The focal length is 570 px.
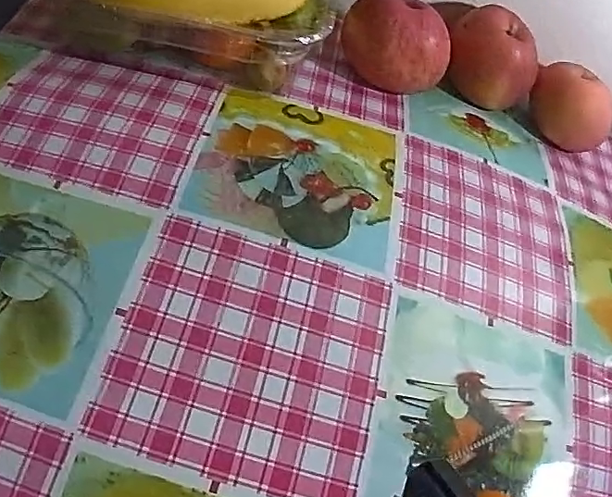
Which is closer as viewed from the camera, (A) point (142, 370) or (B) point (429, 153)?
(A) point (142, 370)

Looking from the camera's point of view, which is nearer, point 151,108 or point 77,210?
point 77,210

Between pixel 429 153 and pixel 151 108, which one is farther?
pixel 429 153

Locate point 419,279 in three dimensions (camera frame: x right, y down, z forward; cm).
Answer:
(6.3, 1.6, 30.8)

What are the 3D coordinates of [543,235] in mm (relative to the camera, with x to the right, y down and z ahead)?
(160, -11, 358)

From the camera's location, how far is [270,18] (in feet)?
1.10

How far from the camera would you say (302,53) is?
34.2 centimetres

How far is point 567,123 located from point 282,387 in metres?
0.32

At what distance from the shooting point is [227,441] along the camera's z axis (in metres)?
0.23

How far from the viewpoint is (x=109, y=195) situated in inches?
11.20

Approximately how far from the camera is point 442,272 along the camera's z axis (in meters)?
0.32

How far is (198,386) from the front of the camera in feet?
0.79

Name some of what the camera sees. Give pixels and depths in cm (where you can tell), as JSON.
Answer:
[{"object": "bench", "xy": [246, 327], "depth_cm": 26.5}, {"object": "clear plastic tray", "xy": [293, 44]}]

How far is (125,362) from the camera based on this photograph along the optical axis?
9.36 inches

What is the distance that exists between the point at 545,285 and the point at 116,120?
278 millimetres

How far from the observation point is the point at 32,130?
29.6 cm

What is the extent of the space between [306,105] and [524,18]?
0.22m

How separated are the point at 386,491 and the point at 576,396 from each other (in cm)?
13.8
